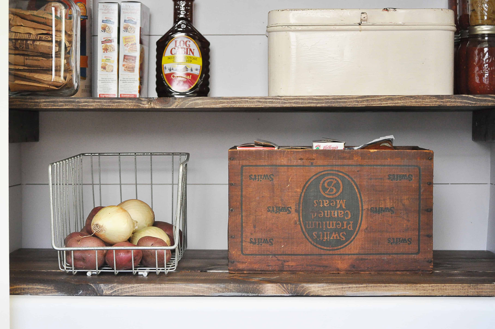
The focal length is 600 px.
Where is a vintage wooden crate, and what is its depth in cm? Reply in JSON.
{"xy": [330, 210], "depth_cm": 98.5}
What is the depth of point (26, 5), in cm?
101.7
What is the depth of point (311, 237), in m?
0.988
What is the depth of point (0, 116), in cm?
90.4
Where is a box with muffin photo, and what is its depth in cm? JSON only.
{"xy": [108, 50], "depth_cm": 109.8}
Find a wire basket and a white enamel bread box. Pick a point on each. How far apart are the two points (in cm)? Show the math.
Wire basket: at (115, 187), depth: about 122.4 cm
White enamel bread box: at (361, 51), depth: about 101.2 cm
Offset across the image: about 51.8 cm
Depth offset = 122.4 - 101.2 = 21.2 cm
Total distance = sqrt(offset across the image^2 + depth offset^2) = sqrt(51.8^2 + 21.2^2) = 56.0 cm
